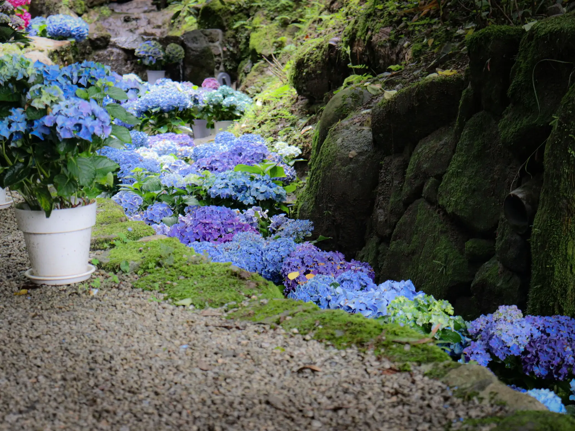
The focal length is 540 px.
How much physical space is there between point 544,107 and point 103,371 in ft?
7.92

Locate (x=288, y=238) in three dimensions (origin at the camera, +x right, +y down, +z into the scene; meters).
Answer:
(0.01, 0.19, 4.29)

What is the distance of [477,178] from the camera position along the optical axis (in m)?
3.16

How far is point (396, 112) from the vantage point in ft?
12.8

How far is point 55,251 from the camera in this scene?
2699mm

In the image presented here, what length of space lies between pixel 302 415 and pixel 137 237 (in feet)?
7.27

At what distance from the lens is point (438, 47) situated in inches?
187

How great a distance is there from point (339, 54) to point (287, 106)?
156 cm

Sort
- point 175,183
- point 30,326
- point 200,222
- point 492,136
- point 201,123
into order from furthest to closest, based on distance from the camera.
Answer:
point 201,123 → point 175,183 → point 200,222 → point 492,136 → point 30,326

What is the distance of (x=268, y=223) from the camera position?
210 inches

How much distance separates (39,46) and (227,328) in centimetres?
966

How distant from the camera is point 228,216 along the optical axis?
488cm

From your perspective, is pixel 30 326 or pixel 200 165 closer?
pixel 30 326

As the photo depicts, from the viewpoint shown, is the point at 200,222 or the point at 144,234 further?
the point at 200,222

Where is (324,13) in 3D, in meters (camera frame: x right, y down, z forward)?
(0.59, -3.17, 8.41)

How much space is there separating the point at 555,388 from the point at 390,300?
2.70 feet

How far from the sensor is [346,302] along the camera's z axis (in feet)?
9.06

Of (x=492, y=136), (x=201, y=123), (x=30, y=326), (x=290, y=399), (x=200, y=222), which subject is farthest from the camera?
(x=201, y=123)

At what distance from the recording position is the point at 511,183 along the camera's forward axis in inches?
117

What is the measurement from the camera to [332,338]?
85.9 inches

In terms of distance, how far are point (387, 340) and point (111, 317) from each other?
1.24 metres

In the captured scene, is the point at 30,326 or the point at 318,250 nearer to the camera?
the point at 30,326

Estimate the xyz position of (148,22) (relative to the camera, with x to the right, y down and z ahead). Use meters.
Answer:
(-3.46, -4.82, 13.36)
